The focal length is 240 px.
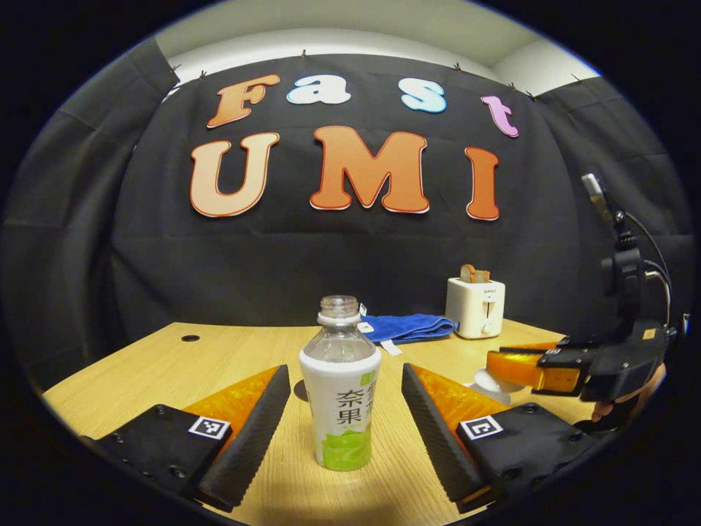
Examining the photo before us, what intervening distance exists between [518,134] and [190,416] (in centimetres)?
129.5

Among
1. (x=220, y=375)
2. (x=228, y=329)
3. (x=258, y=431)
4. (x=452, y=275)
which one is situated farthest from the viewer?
(x=452, y=275)

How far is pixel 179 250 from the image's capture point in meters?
0.604

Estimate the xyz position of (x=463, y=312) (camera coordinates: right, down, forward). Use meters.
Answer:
(0.303, 0.148, 0.562)

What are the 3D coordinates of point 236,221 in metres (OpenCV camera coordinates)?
(-0.333, -0.140, 0.621)

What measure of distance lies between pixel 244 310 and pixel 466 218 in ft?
2.625

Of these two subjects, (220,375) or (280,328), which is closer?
(220,375)

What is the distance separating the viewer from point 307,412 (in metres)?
0.266

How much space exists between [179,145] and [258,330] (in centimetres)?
84.3

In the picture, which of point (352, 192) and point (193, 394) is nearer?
point (193, 394)

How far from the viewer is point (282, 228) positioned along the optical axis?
637 mm

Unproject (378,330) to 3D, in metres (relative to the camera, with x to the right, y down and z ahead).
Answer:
(0.072, 0.194, 0.565)

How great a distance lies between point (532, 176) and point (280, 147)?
1.040 meters

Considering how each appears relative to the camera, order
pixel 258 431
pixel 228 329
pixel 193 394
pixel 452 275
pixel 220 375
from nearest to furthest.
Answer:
pixel 258 431
pixel 193 394
pixel 220 375
pixel 228 329
pixel 452 275

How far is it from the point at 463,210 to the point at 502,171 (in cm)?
29.9

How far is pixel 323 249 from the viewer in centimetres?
66.1

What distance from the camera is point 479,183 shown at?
701 mm

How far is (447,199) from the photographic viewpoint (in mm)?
692

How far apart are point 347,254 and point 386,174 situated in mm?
299

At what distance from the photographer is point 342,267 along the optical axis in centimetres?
68.0

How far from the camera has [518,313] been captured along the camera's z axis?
77.5cm

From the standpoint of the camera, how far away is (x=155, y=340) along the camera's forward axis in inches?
16.90
